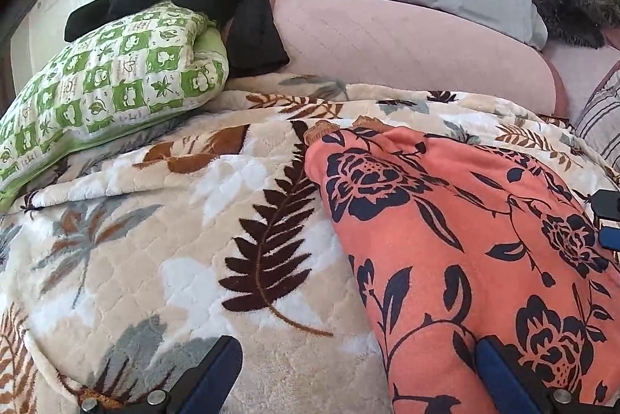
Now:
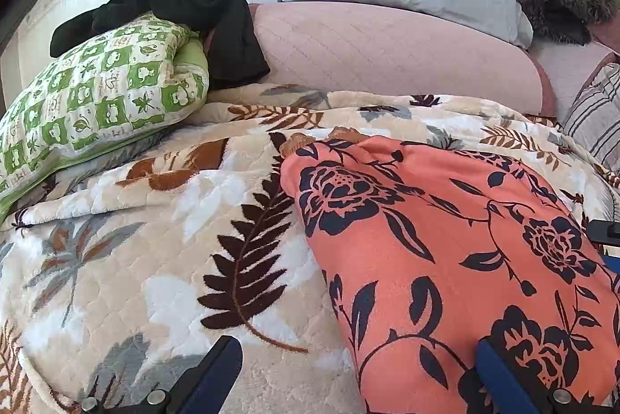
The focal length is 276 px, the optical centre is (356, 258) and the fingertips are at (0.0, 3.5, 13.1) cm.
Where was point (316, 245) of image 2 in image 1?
[344, 230]
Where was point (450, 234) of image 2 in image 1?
[477, 224]
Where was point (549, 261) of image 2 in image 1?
[565, 255]
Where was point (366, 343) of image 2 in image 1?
[399, 327]
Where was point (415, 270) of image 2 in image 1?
[448, 258]
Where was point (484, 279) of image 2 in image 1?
[508, 269]
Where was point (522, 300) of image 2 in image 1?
[543, 290]
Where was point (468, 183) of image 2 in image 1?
[488, 177]
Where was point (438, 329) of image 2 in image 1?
[469, 316]
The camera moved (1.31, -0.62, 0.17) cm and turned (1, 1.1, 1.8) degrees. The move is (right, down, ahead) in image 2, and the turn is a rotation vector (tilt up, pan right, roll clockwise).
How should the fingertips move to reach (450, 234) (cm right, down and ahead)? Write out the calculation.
In image 1: (477, 224)
Lens distortion: too large to triangulate
Depth by eye ≈ 15.0 cm
Right of the camera ≈ 5.4 cm
Down from the camera ≈ -1.4 cm
Offset = (right, down, depth) - fingertips = (5.4, -1.4, 15.0) - (0.0, 3.5, 13.1) = (5.4, -4.9, 1.9) cm
Is that point where the fingertips would close? no
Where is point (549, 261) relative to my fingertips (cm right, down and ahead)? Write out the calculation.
In image 1: (565, 255)
Lens distortion: too large to triangulate
Depth by eye ≈ 15.9 cm
Right of the camera ≈ 13.6 cm
Down from the camera ≈ 0.2 cm
Offset = (right, down, depth) - fingertips = (13.6, 0.2, 15.9) - (0.0, 3.5, 13.1) = (13.6, -3.3, 2.8) cm
Is that point where the fingertips would close? no
